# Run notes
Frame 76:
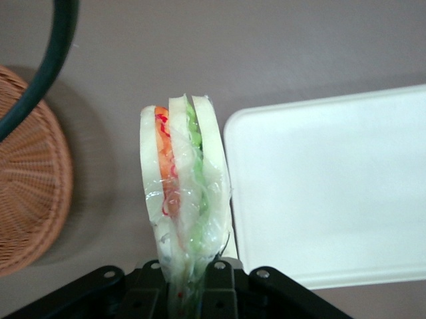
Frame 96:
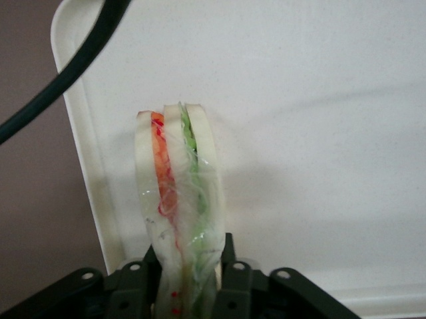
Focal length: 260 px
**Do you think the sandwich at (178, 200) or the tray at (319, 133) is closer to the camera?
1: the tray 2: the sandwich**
2: the sandwich

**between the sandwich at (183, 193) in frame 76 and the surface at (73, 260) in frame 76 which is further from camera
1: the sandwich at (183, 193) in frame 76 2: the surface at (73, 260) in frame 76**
2: the surface at (73, 260) in frame 76

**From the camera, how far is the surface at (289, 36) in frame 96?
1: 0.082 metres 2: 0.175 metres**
2: 0.175 metres

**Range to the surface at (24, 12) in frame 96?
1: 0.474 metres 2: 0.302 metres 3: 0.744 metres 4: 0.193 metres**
4: 0.193 metres

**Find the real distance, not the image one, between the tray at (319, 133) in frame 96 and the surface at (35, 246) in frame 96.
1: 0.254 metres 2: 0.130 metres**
1: 0.254 metres

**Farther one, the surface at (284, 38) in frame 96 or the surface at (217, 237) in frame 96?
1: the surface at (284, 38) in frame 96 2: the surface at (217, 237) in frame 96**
1: the surface at (284, 38) in frame 96

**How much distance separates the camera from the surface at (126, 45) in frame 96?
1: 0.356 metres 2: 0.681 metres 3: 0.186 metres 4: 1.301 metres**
3: 0.186 metres

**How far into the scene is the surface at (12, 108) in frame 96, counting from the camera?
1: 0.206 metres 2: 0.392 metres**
1: 0.206 metres

